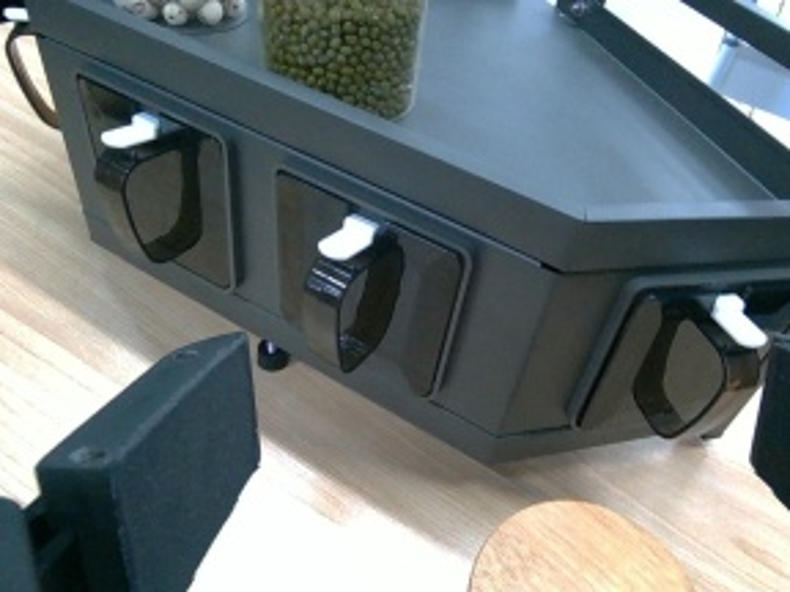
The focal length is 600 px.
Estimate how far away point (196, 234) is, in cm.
27.0
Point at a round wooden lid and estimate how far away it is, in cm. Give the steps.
Location: (585, 587)
Edge pixels: (470, 578), (687, 578)
Size in the image = 687 − 470 = 217 px
True size ≈ 6.4 cm
Depth = focal length × true size ÷ size in the image = 600 × 6.4 ÷ 217 = 17.7 cm
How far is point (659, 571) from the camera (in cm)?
17.2
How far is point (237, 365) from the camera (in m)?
0.091
